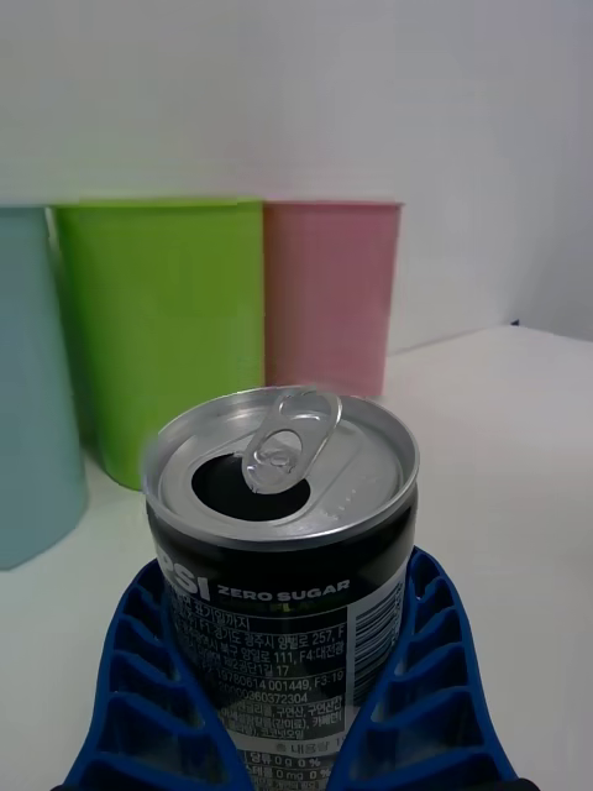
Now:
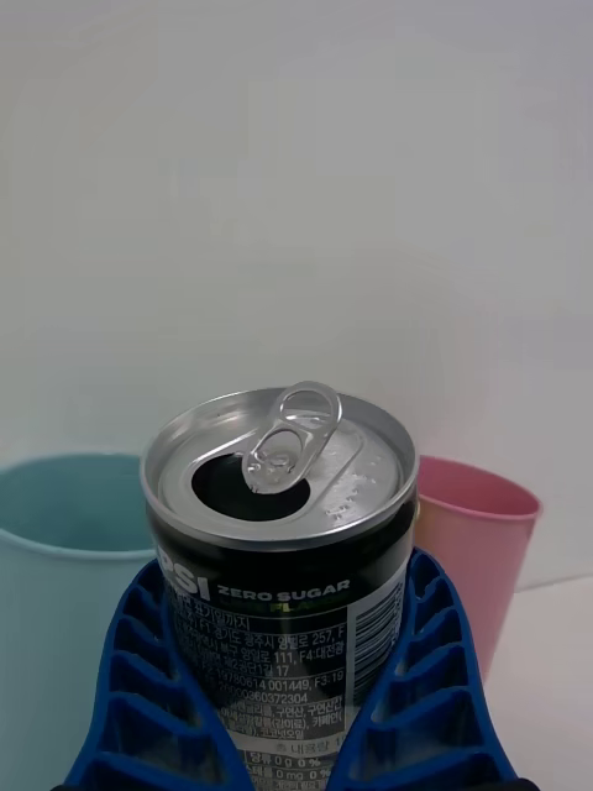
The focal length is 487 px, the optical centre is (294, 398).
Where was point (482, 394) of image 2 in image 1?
[342, 122]
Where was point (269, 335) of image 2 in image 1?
[64, 38]
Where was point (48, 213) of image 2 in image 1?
out of view
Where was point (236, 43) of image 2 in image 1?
out of view
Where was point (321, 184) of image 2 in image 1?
out of view
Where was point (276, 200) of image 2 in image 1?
out of view
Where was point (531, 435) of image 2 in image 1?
[405, 172]
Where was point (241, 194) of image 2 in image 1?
out of view
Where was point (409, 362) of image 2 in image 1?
[250, 80]
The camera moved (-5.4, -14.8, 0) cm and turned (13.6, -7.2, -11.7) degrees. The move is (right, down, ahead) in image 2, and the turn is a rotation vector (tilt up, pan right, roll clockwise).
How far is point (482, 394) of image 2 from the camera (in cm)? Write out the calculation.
Match in image 1: (342, 122)
Lens distortion: small
Corrected for the turn = (342, 122) rotated by (-13.6, 7.2, 11.7) degrees = (438, 273)
Disparity in y = 273 - 394 = -121 px
Pixels from centre = 273 - 398 = -125 px
Depth = (focal length · move down - pixels from centre · move ahead) / disparity = (487 · (-14.8) - (-125) · 0) / (-121) = (-7207.6 - 0) / (-121) = -7207.6 / (-121) = 59.6 cm
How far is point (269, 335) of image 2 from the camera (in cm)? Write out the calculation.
Match in image 1: (64, 38)
Lens distortion: small
Corrected for the turn = (64, 38) rotated by (-13.6, 7.2, 11.7) degrees = (212, 176)
Disparity in y = 176 - 335 = -159 px
Pixels from centre = 176 - 398 = -222 px
Depth = (focal length · move down - pixels from centre · move ahead) / disparity = (487 · (-14.8) - (-222) · 0) / (-159) = (-7207.6 - 0) / (-159) = -7207.6 / (-159) = 45.3 cm
